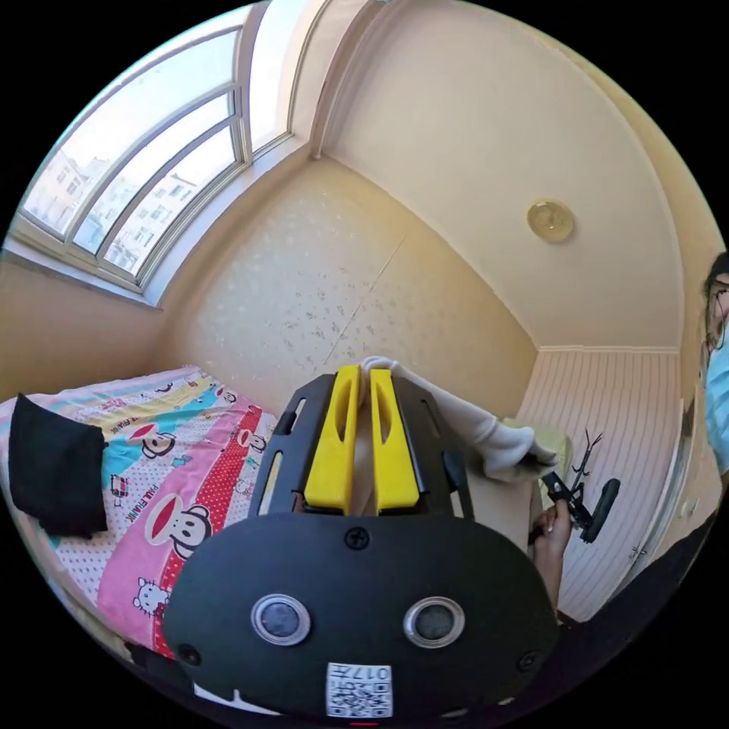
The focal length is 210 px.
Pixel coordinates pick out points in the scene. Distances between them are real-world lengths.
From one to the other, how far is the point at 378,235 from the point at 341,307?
36.72 inches

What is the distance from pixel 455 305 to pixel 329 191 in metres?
1.99

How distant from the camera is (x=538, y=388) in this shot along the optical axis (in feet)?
8.76

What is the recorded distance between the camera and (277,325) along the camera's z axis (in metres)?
1.95

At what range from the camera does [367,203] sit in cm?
199.2

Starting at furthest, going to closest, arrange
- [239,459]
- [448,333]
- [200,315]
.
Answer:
[448,333] → [200,315] → [239,459]

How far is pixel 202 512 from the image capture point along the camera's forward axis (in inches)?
21.61

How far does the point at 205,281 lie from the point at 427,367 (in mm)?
2589

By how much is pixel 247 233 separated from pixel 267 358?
1345 millimetres

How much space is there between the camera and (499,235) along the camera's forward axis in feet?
5.80

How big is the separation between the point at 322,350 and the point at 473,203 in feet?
7.12

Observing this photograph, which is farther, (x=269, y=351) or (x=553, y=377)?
(x=553, y=377)

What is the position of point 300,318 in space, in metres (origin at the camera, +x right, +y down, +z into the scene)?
(-0.679, -0.516, 1.998)

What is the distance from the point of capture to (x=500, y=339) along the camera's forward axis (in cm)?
262.1

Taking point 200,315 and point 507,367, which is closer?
point 200,315

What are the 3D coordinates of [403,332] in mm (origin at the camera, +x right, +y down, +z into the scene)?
(370, -422, 2276)

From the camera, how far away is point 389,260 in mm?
2140

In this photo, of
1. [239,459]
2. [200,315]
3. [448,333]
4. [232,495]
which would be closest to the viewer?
[232,495]

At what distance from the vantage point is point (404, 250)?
2166 mm

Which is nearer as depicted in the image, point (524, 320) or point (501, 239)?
point (501, 239)

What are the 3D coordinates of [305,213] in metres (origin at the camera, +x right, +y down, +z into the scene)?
(-0.680, -1.674, 1.857)

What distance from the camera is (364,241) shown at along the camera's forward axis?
2.05 m

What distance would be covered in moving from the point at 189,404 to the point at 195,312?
1126 mm
